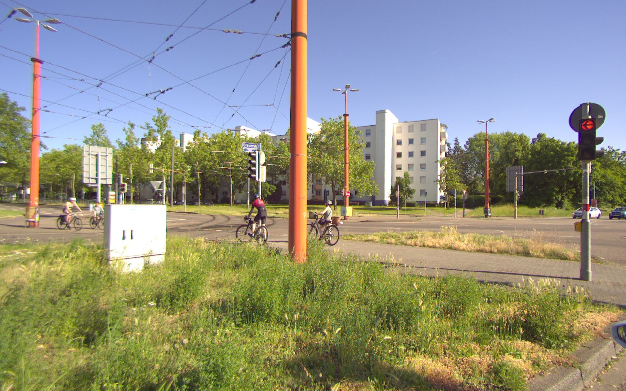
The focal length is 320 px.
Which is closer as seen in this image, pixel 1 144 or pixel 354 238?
pixel 354 238

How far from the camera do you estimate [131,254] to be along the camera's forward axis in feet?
22.3

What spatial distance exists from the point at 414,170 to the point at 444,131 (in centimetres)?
1163

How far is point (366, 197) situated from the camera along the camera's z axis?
251 ft

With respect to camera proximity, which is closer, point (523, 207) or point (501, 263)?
point (501, 263)

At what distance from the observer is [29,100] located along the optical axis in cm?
1987

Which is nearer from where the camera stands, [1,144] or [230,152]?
[230,152]

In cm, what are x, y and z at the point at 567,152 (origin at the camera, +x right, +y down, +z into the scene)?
(4319, -743, 5505)

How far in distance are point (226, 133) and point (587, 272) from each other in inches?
2088

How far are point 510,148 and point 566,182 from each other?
1715cm

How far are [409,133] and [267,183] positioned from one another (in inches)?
1337

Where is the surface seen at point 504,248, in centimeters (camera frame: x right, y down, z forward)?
(604, 157, 1025)

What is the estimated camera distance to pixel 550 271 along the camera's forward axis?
7.02m

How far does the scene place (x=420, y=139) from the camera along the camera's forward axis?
71.2 metres

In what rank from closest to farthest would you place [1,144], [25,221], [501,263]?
[501,263], [25,221], [1,144]

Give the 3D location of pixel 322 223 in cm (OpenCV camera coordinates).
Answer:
(26, 95, 1220)

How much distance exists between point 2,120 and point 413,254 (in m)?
73.3

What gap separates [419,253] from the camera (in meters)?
9.51

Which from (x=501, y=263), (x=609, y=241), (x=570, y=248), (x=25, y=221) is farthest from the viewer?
(x=25, y=221)

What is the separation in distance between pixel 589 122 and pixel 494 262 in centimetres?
360

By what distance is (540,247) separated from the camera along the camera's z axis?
9.81m

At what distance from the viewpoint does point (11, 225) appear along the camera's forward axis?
1915 cm

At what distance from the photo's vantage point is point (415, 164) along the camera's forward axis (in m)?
71.3
